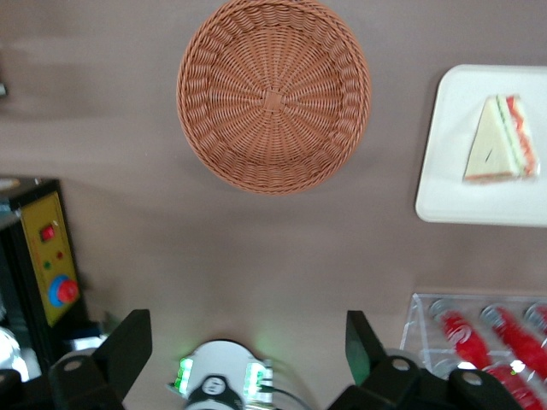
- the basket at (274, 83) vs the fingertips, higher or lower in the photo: higher
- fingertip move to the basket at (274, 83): right: 0.01 m; up: 0.19 m; forward: 0.40 m
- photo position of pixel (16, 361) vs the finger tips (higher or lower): lower
